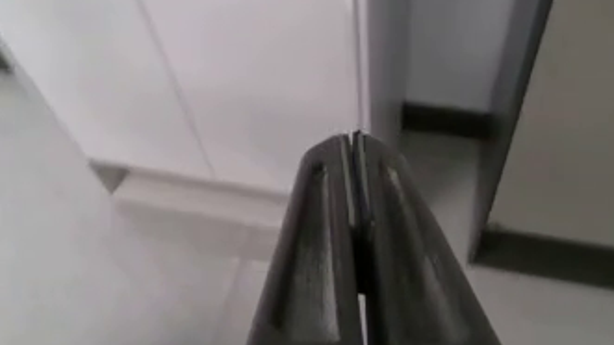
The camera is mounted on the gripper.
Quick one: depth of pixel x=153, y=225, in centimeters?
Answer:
117.0 cm.
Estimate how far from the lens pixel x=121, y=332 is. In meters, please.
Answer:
1.093 m.
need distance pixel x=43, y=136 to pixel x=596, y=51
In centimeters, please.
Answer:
103.8 cm.
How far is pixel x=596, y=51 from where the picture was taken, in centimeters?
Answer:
74.0 cm.
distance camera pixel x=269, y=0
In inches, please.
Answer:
31.8 in.
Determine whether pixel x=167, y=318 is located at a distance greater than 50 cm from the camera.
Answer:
Yes.
